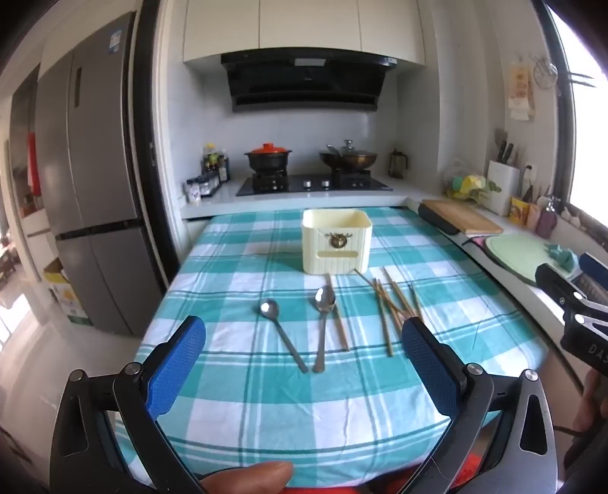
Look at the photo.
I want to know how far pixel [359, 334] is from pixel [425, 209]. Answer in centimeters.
67.3 cm
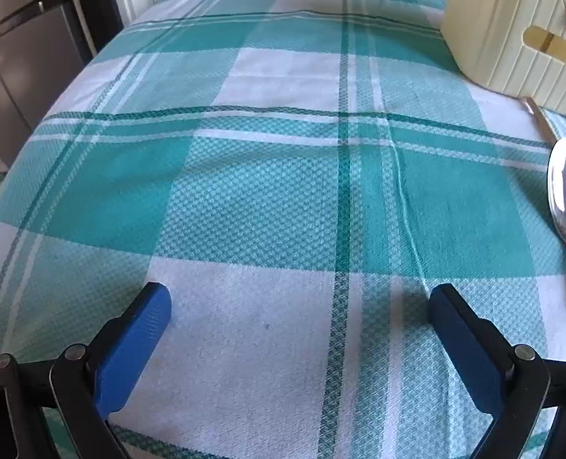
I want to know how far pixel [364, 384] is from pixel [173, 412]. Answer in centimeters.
6.8 cm
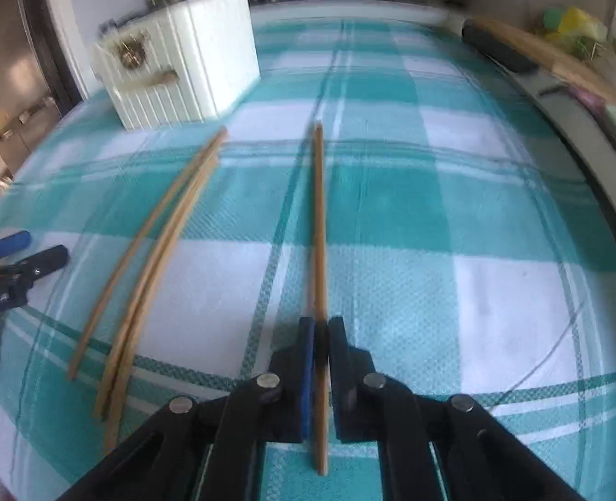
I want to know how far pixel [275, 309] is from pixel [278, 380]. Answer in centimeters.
6.2 cm
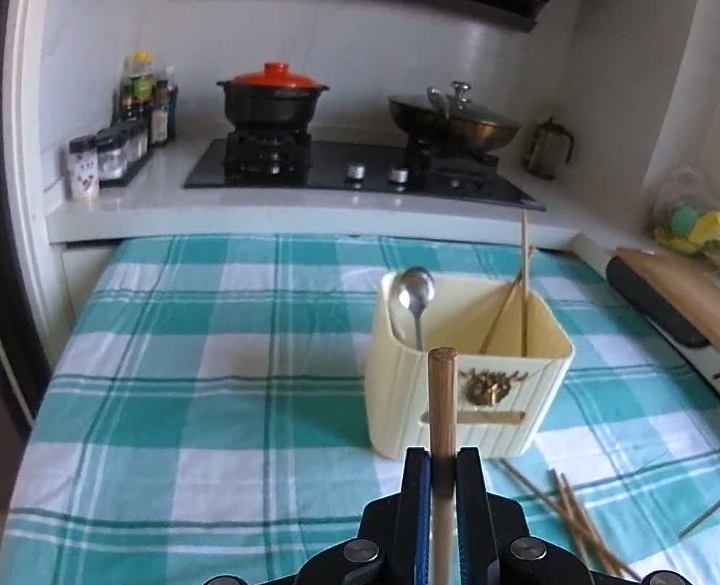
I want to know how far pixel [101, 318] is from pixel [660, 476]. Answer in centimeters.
69.4 cm
